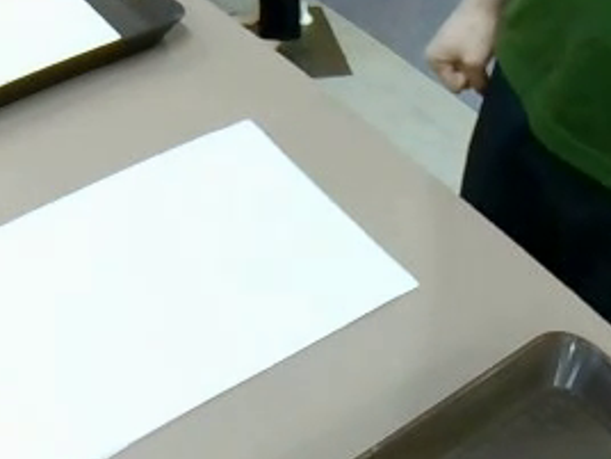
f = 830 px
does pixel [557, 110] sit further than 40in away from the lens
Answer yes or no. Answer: no
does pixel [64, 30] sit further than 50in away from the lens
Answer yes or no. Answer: no
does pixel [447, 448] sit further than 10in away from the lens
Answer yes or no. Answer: yes
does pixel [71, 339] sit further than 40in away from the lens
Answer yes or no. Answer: no
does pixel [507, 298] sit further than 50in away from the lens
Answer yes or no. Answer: no
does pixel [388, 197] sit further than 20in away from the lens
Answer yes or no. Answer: yes
